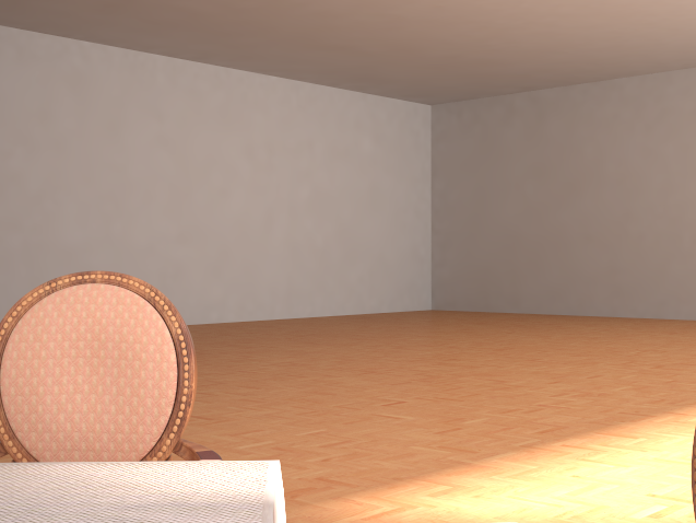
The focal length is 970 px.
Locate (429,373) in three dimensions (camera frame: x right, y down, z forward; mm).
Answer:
(693, 949, 8197)

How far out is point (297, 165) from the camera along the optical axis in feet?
53.7

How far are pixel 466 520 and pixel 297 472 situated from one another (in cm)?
104

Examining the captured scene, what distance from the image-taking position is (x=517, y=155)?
1774cm

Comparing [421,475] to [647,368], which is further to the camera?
[647,368]

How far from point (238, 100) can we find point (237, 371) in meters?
7.90

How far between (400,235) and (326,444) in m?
13.5

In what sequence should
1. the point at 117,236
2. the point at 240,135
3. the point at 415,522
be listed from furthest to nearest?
the point at 240,135
the point at 117,236
the point at 415,522

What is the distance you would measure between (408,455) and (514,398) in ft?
7.02

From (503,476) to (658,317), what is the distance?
40.9 ft

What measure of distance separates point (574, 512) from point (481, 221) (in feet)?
48.6

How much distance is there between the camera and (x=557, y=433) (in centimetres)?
532

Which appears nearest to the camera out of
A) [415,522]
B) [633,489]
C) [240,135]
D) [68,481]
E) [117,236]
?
[68,481]

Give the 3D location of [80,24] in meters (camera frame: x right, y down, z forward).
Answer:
(-3.44, -3.03, 12.44)

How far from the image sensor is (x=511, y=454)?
4746 millimetres

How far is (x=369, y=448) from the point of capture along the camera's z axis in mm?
4916

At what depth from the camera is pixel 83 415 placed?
1.75 m

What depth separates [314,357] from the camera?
9635 mm

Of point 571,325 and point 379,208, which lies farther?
point 379,208

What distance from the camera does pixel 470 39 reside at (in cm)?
1348

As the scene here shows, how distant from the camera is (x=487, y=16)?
481 inches

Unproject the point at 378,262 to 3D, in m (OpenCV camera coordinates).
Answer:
(0.56, 0.01, 17.91)

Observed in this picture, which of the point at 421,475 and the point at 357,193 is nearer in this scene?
the point at 421,475
